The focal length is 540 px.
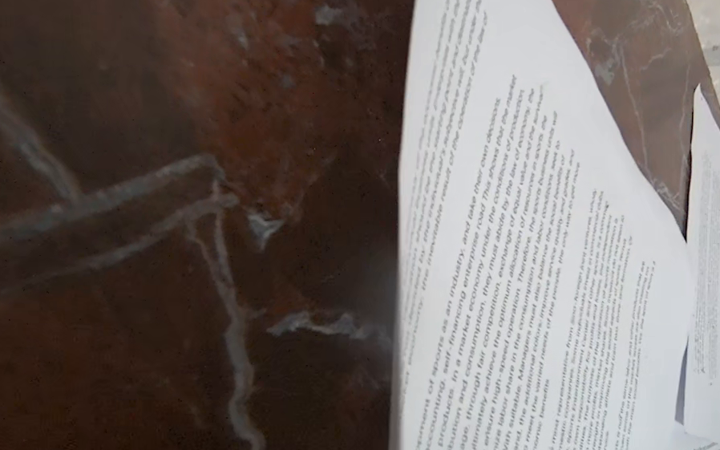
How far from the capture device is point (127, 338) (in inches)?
3.56

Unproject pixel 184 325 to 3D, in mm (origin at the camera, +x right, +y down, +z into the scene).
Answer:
(-30, 17, 97)

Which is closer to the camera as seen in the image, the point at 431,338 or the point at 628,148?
the point at 431,338

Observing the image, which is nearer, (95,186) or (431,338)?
(95,186)

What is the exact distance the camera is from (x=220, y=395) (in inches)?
3.98

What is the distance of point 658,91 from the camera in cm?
29.5

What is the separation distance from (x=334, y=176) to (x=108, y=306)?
0.054 metres

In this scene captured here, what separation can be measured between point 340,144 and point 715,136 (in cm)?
37.1

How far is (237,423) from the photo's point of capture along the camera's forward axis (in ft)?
0.339

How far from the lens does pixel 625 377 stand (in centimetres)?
24.3

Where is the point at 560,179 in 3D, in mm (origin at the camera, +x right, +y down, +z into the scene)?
(78, -16, 203)

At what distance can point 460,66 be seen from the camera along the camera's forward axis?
0.159 m

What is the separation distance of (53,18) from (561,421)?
19.2cm

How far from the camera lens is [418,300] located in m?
0.143

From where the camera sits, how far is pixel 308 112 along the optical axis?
11.9cm

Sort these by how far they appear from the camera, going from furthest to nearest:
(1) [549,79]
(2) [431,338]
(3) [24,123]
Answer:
(1) [549,79] → (2) [431,338] → (3) [24,123]

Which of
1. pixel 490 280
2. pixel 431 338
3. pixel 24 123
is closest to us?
pixel 24 123

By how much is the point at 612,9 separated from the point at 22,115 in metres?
0.250

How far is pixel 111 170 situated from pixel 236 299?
3.0 centimetres

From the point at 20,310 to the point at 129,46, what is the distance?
1.67 inches

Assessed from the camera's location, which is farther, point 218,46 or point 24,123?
point 218,46

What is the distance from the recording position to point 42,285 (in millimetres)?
82

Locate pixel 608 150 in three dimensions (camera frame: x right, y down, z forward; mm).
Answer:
(112, -31, 236)
